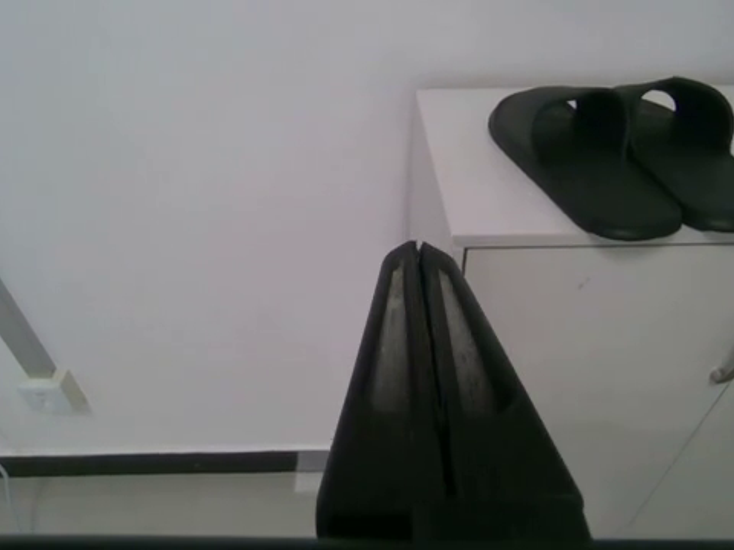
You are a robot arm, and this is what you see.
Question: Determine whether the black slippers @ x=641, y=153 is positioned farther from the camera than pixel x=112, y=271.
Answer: No.

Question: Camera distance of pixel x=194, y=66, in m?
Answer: 0.476

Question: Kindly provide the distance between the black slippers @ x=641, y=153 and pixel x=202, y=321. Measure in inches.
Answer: 21.4

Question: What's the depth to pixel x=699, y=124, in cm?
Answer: 35.2

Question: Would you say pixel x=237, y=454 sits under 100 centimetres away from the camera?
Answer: Yes.

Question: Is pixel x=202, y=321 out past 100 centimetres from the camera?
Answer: No.

